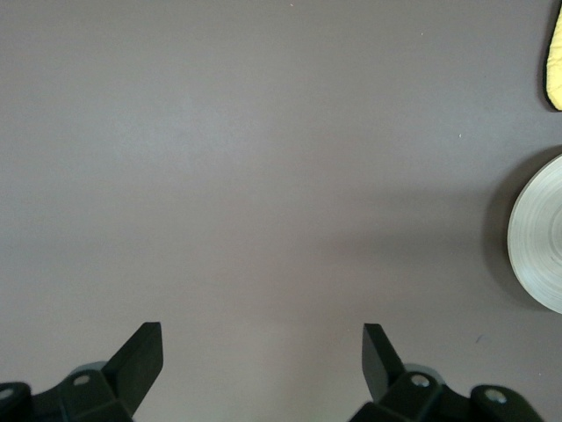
the surface at <85, 138> or the surface at <136, 392> in front - The surface at <136, 392>.
the surface at <242, 393> distance from viewpoint - 26.4 inches.
the surface at <66, 61> distance from viewpoint - 22.9 inches.
depth order the surface at <449, 400> vs the surface at <320, 132> - farther - The surface at <320, 132>.
the surface at <183, 103> camera range - 23.1 inches.
